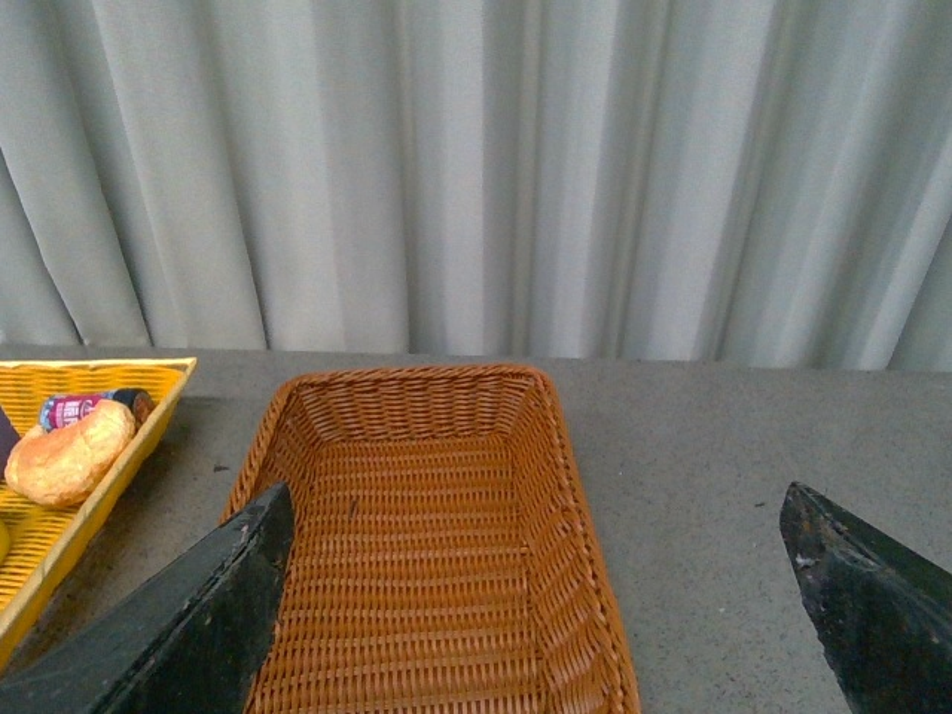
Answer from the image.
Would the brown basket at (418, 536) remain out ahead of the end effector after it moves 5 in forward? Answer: yes
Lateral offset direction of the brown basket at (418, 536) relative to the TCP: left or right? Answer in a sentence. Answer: From the hand's current position, the brown basket at (418, 536) is to the left.
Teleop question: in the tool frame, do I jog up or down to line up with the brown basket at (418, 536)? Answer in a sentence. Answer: For pointing at the brown basket at (418, 536), the required vertical shift in the tool frame is down.
